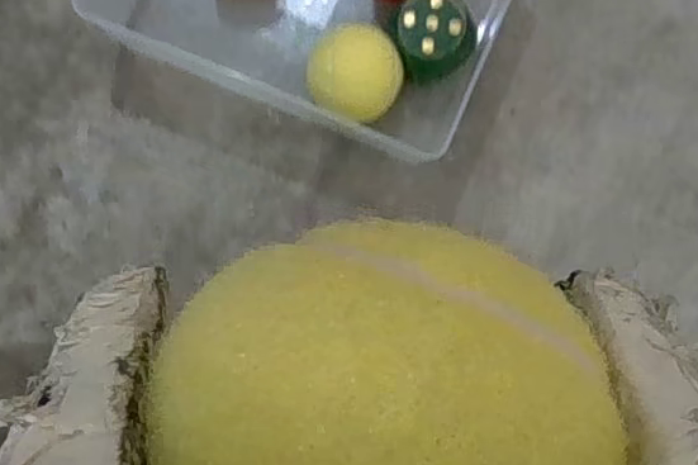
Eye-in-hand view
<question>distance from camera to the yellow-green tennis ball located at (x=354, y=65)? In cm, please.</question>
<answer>The camera is separated from the yellow-green tennis ball located at (x=354, y=65) by 52.7 centimetres.</answer>
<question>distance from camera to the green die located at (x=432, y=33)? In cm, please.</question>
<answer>The camera is separated from the green die located at (x=432, y=33) by 53.0 centimetres.</answer>
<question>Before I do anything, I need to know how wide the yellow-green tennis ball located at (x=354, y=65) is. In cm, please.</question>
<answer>Width-wise, the yellow-green tennis ball located at (x=354, y=65) comes in at 6.2 centimetres.</answer>
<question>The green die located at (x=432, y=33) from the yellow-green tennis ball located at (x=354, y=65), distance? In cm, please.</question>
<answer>As the crow flies, the green die located at (x=432, y=33) to the yellow-green tennis ball located at (x=354, y=65) is 5.6 centimetres.</answer>
